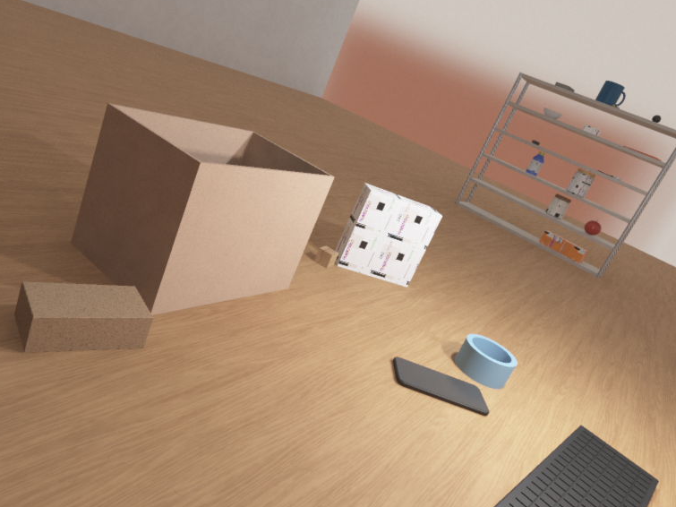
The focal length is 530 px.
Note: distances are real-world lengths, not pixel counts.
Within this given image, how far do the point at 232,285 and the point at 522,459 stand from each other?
49.0 cm

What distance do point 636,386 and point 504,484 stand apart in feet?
2.41

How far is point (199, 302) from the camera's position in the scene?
0.77 metres

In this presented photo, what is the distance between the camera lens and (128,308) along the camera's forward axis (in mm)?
614

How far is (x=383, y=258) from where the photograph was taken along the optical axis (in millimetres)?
1179

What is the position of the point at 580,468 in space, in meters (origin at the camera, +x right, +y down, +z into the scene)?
(0.344, 0.305, 0.755)

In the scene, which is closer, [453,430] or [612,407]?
[453,430]

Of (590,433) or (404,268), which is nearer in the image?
(590,433)

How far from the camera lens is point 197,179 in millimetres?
643

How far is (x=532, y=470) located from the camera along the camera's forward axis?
710mm

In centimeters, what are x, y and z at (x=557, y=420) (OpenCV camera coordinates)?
(37.3, 28.4, 90.7)

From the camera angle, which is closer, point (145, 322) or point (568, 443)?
point (145, 322)

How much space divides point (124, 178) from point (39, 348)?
257mm

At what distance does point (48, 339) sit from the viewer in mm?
555

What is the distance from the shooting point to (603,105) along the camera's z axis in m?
2.34

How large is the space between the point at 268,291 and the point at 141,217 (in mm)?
275

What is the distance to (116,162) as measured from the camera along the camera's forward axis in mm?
718
